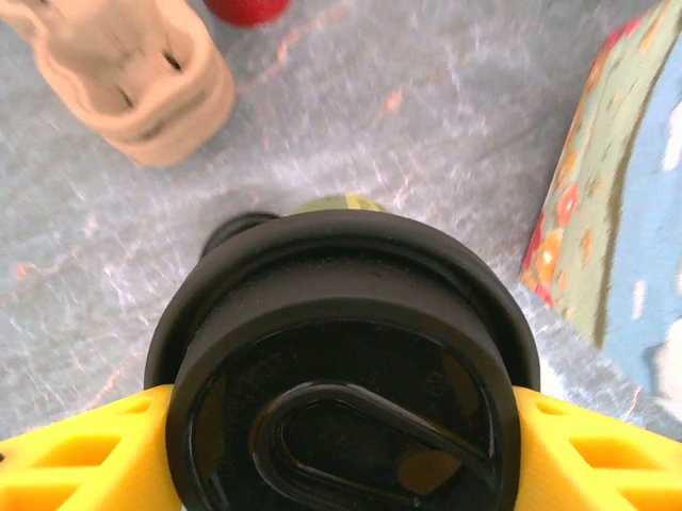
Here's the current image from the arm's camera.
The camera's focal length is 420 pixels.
<question>If you stretched a string from the spot at [180, 473] straight to the spot at [529, 412], how long would it be? A rough figure will do.</question>
<answer>Approximately 0.07 meters.</answer>
<question>If you stretched a string from the spot at [128, 468] straight to the spot at [366, 287], how long would it be? A rough figure will do.</question>
<answer>Approximately 0.05 meters.</answer>
<question>If you stretched a string from the spot at [195, 98] straight to the spot at [484, 228], how long would it be? A rough figure will do.</question>
<answer>Approximately 0.27 meters.</answer>
<question>Of the spot at [180, 473] and the spot at [195, 98], which sits deeper in the scene?</question>
<answer>the spot at [195, 98]</answer>
<question>What's nearer the camera in this picture, the spot at [366, 287] or the spot at [484, 228]?</question>
<answer>Looks like the spot at [366, 287].</answer>
